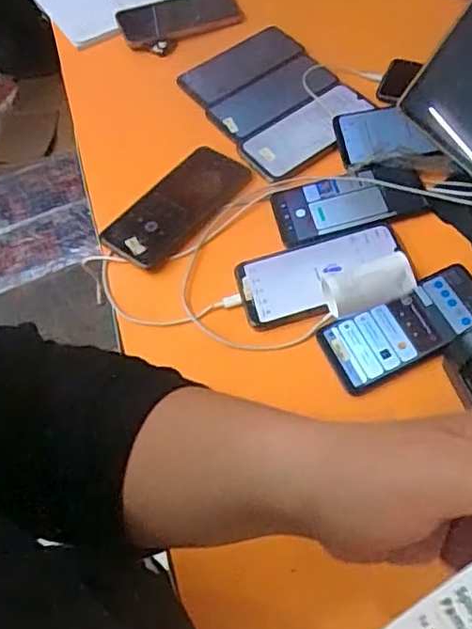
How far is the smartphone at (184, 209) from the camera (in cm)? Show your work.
Edges: (121, 257), (233, 159)
True span across the view ≈ 16.9 cm
Span in the image = √((233 − 121)² + (257 − 159)²) = 149 px
Focal length ≈ 590 px
Depth = focal length × true span / span in the image = 590 × 16.9 / 149 = 66.9 cm
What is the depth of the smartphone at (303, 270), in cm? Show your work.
Edges: (240, 296), (402, 249)
True span across the view ≈ 17.3 cm
Span in the image = √((402 − 240)² + (296 − 249)²) = 169 px
Depth = focal length × true span / span in the image = 590 × 17.3 / 169 = 60.4 cm
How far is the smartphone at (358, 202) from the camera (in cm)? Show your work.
Edges: (275, 222), (421, 182)
True span across the view ≈ 16.8 cm
Span in the image = √((421 − 275)² + (222 − 182)²) = 151 px
Depth = focal length × true span / span in the image = 590 × 16.8 / 151 = 65.6 cm
